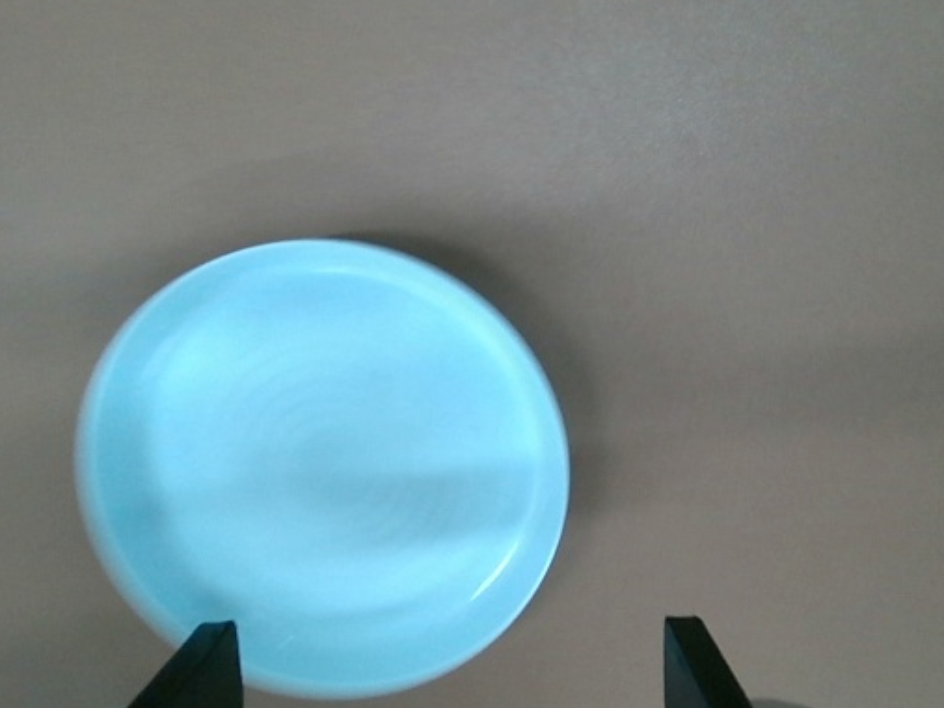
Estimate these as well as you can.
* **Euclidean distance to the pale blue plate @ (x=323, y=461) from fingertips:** 14.6 centimeters
